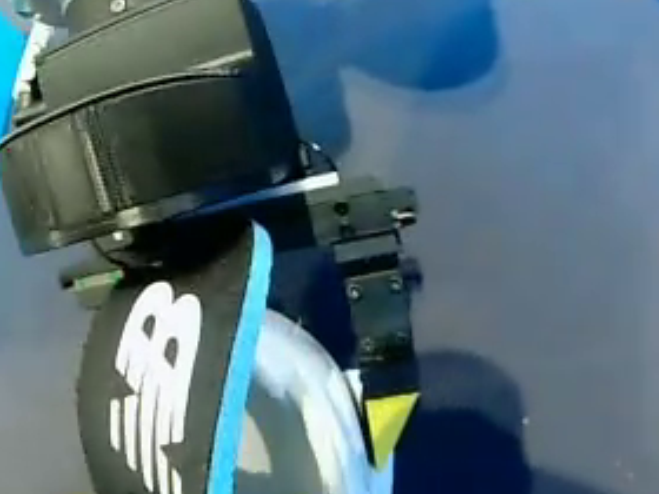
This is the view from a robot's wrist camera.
> Compute the depth of the black insole @ <180, 448> in camera coordinates.
Roughly 9.4 cm
> Compute the depth of pixel <344, 471> in camera coordinates.
Roughly 13.8 cm
> Compute the depth of pixel <441, 22> in camera coordinates.
Roughly 31.7 cm
> Compute the depth of pixel <307, 10> in camera coordinates.
Roughly 34.9 cm
> Compute the depth of pixel <253, 19> in camera coordinates.
Roughly 13.3 cm
> Compute the depth of pixel <549, 48> in camera coordinates.
Roughly 29.1 cm
> Please determine whether pixel <573, 135> is closer to the camera than pixel <144, 330>. True or false?
False
> Pixel <573, 135> to the black insole @ <180, 448>, how far?
Roughly 26.6 cm
